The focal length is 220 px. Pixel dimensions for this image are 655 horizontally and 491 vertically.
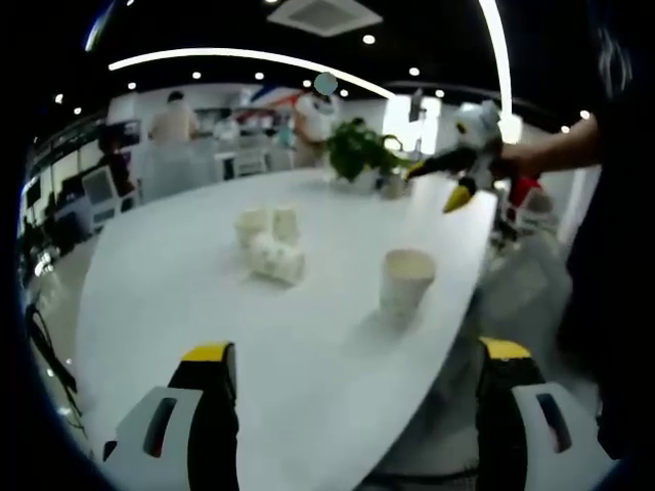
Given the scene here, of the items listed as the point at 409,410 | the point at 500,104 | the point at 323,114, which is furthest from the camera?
the point at 500,104

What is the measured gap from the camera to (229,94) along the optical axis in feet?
11.352

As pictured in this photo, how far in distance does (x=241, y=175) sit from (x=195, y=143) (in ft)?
6.294

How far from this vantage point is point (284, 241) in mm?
452

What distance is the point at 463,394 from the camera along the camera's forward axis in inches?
7.72

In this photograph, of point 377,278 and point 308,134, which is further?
point 308,134

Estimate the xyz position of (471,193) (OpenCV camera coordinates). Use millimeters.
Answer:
(171, -81, 264)

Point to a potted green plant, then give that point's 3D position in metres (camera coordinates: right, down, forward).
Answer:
(358, 148), at (0.035, -0.386, 0.756)

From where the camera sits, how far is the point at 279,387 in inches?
7.84

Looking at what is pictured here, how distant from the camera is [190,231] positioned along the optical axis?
48.4 centimetres

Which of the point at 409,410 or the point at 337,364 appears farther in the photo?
the point at 337,364

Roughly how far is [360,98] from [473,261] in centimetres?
652.0

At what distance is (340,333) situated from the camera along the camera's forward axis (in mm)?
279

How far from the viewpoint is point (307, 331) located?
27.5 centimetres

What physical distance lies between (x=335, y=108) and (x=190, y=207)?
1332 mm

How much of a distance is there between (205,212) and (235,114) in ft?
16.022

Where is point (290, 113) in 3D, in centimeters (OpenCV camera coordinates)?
(-150.5, -352.1, 458.1)

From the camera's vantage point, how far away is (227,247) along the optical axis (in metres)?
0.438

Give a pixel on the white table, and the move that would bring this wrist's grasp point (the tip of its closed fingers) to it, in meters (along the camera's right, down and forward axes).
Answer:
[184,307], offset (-0.261, 0.039, 0.143)
